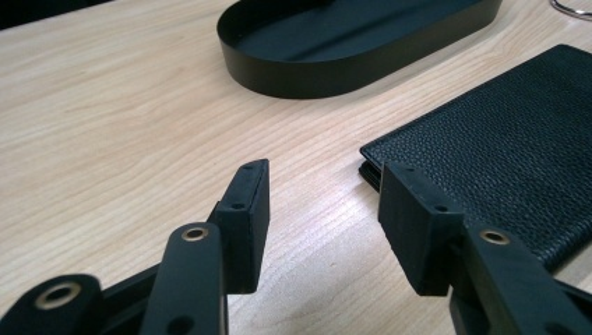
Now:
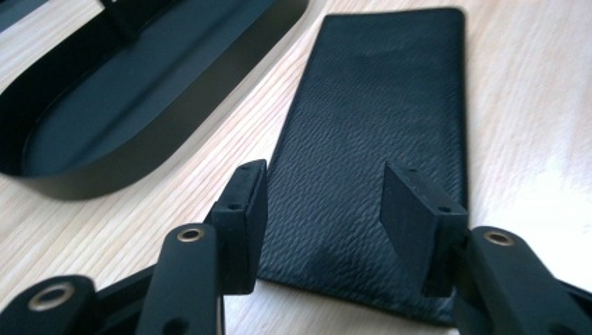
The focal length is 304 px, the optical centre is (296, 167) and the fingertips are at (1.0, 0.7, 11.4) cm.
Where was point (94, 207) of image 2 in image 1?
[287, 104]
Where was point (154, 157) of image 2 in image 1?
[339, 85]
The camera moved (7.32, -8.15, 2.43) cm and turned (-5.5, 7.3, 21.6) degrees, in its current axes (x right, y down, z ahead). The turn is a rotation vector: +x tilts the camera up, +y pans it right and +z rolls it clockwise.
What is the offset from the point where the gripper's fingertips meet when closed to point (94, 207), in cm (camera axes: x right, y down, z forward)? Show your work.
Match in image 1: (287, 104)
Lens distortion: small
Without the rotation = (287, 104) rotated by (5.5, -7.3, -21.6) degrees = (219, 88)
Disparity in x = 219 - 94 = 125 px
Pixels from centre = 219 - 296 = -77 px
Depth = (focal length * move right - pixels from centre * move ahead) / disparity = (304 * 7.32 - (-77) * 2.43) / 125 = (2225.28 - (-187.11)) / 125 = 2412.39 / 125 = 19.3 cm
Right of the camera = (x - centre x) * depth / focal length = (94 - 296) * 19.3 / 304 = -12.8 cm
Down from the camera = (y - centre y) * depth / focal length = (207 - 167) * 19.3 / 304 = 2.5 cm
From the fingertips = (right, down, depth) - fingertips = (-12.8, 2.5, 19.3) - (1.0, 0.7, 11.4) = (-13.8, 1.8, 7.9) cm
Would closing now pinch that exact spot? no
